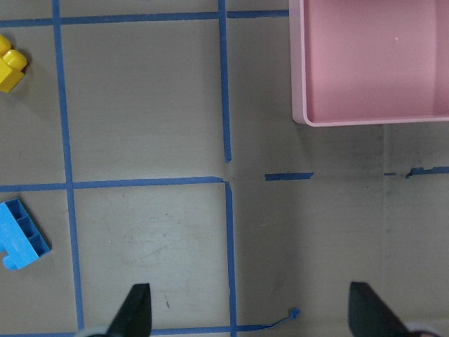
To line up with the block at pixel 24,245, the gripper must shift left.
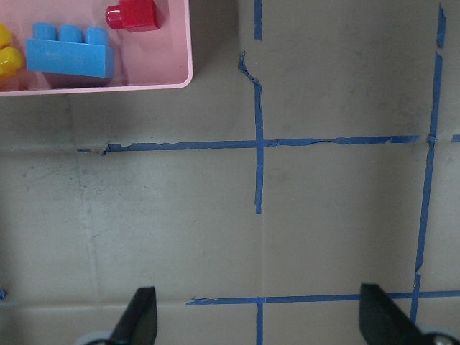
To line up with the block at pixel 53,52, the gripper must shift left.
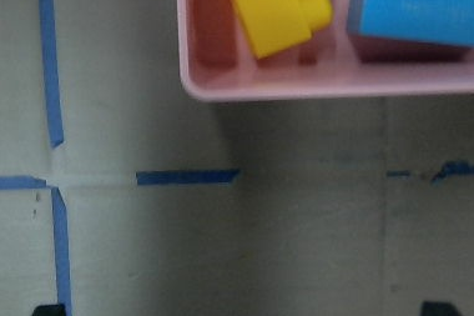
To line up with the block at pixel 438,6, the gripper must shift right.
